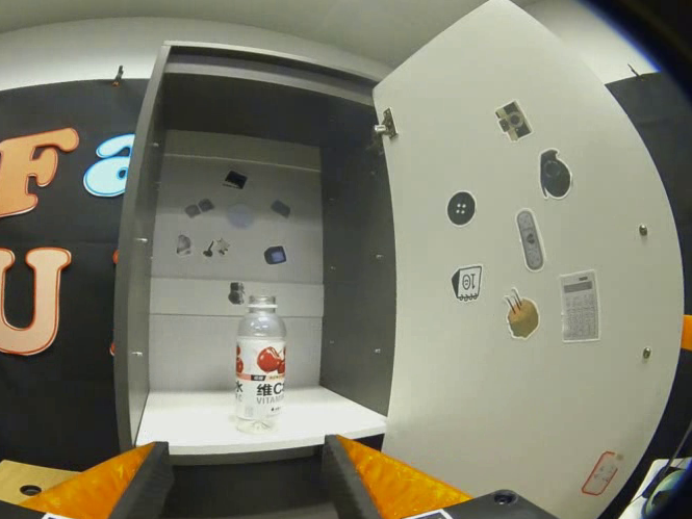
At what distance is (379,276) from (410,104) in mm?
299

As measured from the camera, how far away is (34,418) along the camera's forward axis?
42.9 cm

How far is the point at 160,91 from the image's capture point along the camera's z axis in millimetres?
357

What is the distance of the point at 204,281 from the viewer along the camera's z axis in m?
0.56

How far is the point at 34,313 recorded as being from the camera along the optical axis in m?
0.49

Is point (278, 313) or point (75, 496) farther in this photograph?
point (278, 313)

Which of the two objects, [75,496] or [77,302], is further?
[77,302]

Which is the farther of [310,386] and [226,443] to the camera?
[310,386]

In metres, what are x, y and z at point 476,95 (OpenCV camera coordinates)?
(0.172, -0.218, 0.330)

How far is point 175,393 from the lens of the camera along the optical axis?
47.5cm

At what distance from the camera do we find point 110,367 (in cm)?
55.7

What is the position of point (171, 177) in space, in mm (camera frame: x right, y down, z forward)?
(-335, -198, 580)

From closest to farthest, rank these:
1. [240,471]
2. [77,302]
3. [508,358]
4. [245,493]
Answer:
[508,358] < [245,493] < [240,471] < [77,302]

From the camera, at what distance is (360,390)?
0.50 metres

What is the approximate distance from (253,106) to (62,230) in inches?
21.55

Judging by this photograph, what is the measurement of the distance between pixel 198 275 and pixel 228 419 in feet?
1.02

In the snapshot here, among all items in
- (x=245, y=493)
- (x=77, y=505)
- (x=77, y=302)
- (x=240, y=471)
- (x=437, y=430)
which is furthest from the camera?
(x=77, y=302)

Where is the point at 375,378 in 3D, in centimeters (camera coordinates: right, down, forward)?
(5.2, 19.7, 47.1)

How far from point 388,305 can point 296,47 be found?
1.37m

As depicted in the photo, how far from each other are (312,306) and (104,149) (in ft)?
2.34

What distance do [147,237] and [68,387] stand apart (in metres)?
0.51

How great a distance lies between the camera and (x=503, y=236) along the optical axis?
309mm

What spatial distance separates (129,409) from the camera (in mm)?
243
